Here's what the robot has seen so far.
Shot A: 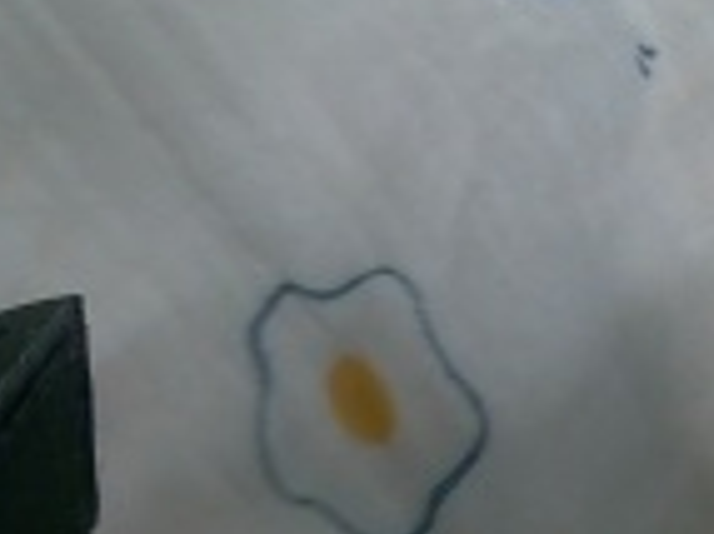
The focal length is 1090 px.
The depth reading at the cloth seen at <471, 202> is 125 mm.
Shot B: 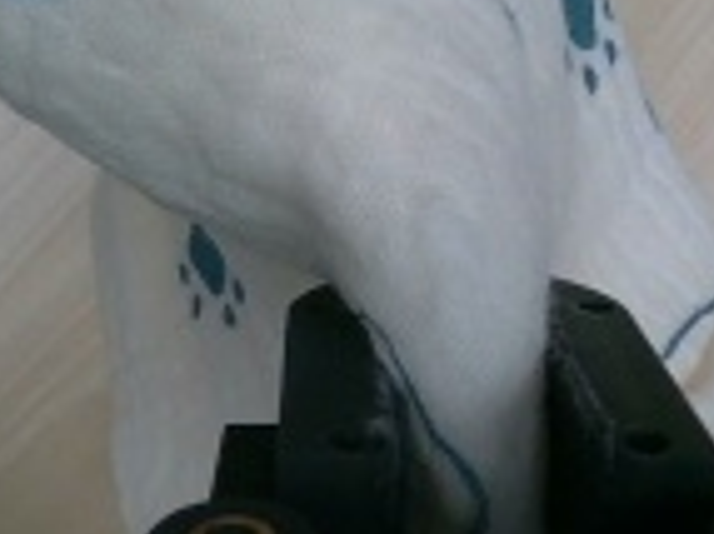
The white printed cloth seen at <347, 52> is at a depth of 90 mm.
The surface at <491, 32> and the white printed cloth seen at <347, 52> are 15 mm apart.
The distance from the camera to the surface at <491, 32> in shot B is 96 mm.
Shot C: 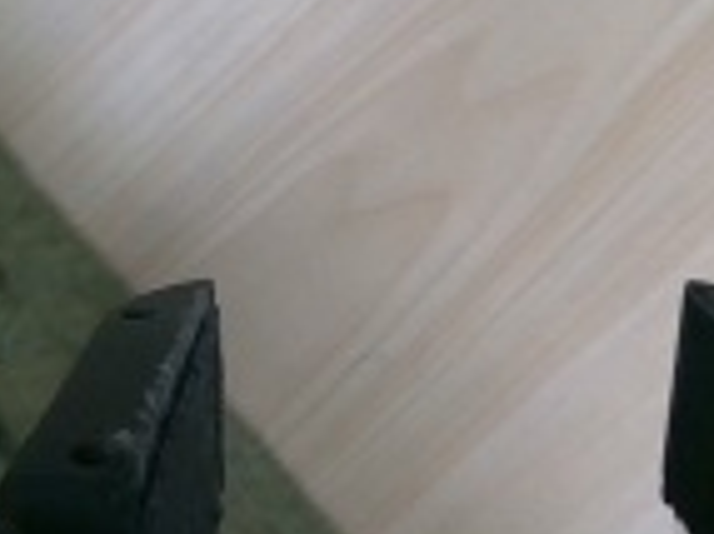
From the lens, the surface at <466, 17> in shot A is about 124 mm away.
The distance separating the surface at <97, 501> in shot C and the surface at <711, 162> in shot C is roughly 207 mm.
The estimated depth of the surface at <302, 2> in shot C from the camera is 255 mm.
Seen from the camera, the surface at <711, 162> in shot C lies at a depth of 249 mm.
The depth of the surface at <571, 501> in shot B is 86 mm.
